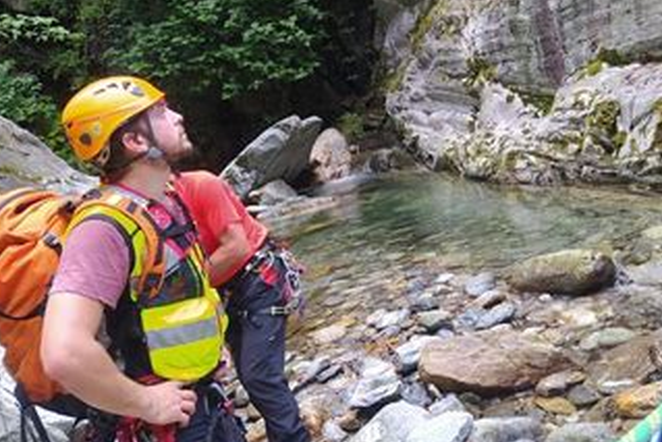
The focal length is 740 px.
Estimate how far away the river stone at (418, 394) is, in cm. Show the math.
Edge pixels: (401, 396), (431, 396)
Physical span ≈ 17.0 cm
Apparent span = 431 - 401 = 30 px
Depth = focal length · physical span / apparent span = 740 · 17.0 / 30 = 419.3 cm
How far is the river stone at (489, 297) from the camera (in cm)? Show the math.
Edge pixels: (476, 304), (504, 292)
Physical span ≈ 22.3 cm
Apparent span = √((504 - 476)² + (304 - 292)²) = 30 px
Depth = focal length · physical span / apparent span = 740 · 22.3 / 30 = 550.1 cm
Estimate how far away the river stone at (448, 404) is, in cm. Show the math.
Edge pixels: (427, 410), (463, 404)
Physical span ≈ 19.1 cm
Apparent span = √((463 - 427)² + (410 - 404)²) = 36 px
Depth = focal length · physical span / apparent span = 740 · 19.1 / 36 = 392.6 cm
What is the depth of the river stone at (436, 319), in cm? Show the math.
Edge pixels: (417, 323), (451, 317)
Physical span ≈ 24.7 cm
Apparent span = √((451 - 417)² + (323 - 317)²) = 35 px
Depth = focal length · physical span / apparent span = 740 · 24.7 / 35 = 522.2 cm
